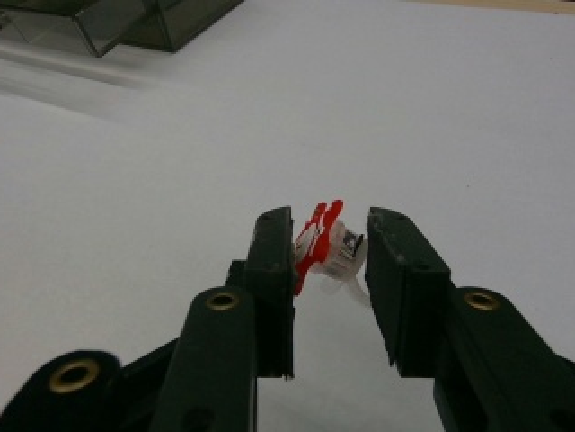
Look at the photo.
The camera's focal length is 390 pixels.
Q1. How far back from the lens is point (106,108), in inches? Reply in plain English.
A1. From where the picture was taken, point (106,108) is about 11.8 inches away.

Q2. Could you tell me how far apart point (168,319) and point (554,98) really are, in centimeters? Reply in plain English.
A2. The distance of point (168,319) from point (554,98) is about 28.1 centimeters.

